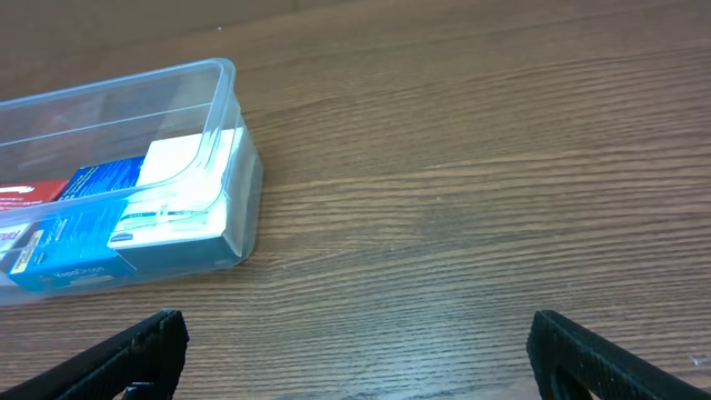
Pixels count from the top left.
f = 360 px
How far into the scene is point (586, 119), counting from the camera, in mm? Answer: around 300 millimetres
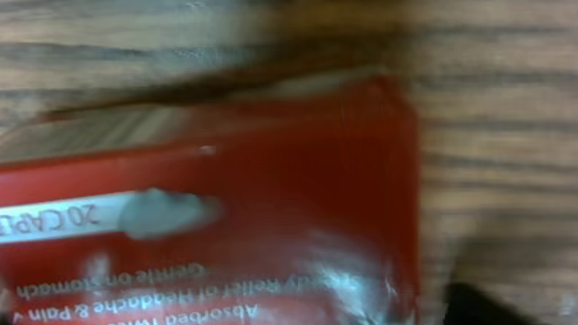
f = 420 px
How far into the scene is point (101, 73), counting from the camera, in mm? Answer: around 77 millimetres
